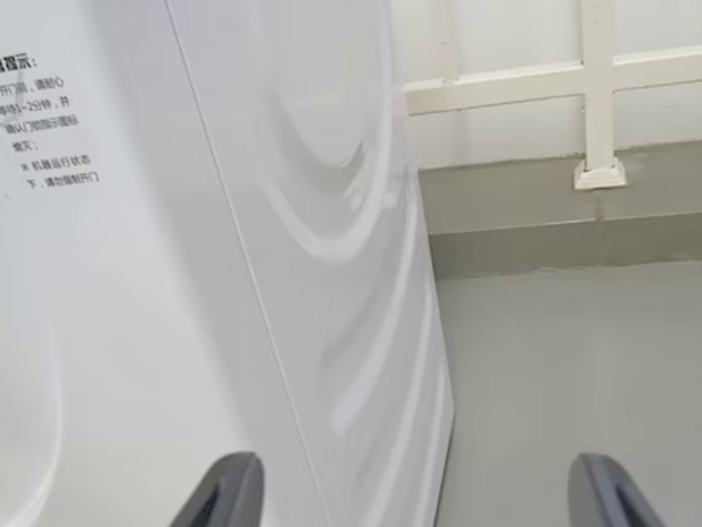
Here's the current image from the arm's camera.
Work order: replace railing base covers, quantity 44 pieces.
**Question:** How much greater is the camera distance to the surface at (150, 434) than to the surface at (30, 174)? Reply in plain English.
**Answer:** The depth gap between the surface at (30, 174) and the farther surface at (150, 434) is 5 cm.

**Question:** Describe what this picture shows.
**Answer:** A close view looks down past the side of a white appliance with printed Chinese text toward a grey floor and a pale railing, with two dark gripper tips at the bottom edge.

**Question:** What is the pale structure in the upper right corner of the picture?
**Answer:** It is a cream-white railing with a post standing on a low ledge.

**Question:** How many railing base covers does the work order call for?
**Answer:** 44 pieces

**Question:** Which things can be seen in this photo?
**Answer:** A white appliance with printed text, a pale railing, a grey ledge, a grey floor and two dark gripper fingertips.

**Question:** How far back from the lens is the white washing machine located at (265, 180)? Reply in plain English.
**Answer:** Measured from the camera, the white washing machine located at (265, 180) is 39 cm away.

